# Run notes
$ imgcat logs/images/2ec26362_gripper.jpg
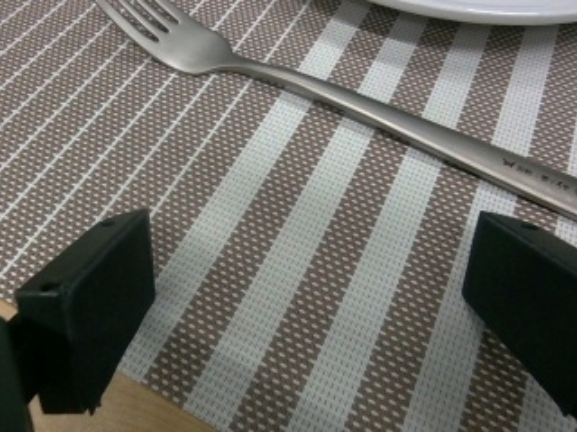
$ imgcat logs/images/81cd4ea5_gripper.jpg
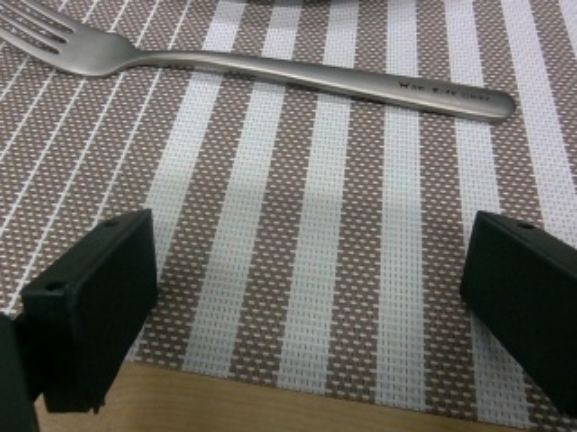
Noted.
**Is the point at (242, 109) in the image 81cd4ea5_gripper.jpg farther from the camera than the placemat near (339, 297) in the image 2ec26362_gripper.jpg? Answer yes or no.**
Yes.

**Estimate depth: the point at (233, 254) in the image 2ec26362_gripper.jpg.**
10.4 centimeters.

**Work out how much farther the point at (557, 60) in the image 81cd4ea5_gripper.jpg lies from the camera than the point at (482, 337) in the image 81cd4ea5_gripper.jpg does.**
4.7 centimeters.

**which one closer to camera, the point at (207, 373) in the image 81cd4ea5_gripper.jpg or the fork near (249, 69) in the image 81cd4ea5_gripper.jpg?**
The point at (207, 373) in the image 81cd4ea5_gripper.jpg.

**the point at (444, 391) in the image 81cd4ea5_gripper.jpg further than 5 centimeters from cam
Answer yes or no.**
Yes.

